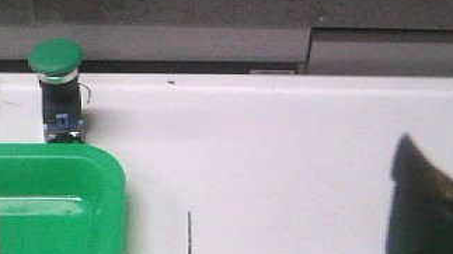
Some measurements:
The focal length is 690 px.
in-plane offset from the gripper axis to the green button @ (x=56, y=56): 3 inches to the left, 5 inches down
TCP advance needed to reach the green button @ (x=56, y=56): 14 inches
